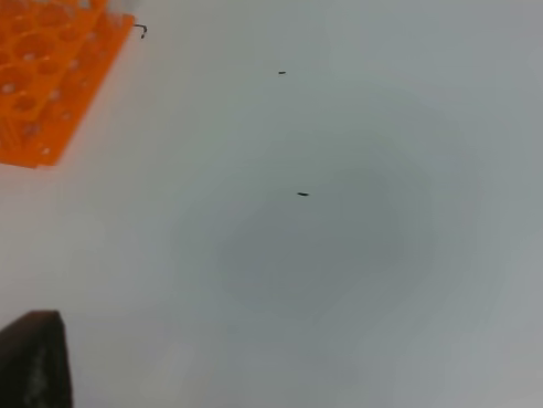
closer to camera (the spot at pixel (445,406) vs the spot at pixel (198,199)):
spot at pixel (445,406)
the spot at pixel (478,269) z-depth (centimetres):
44
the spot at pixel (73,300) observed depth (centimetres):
43
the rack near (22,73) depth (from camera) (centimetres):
47
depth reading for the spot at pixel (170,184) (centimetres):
48
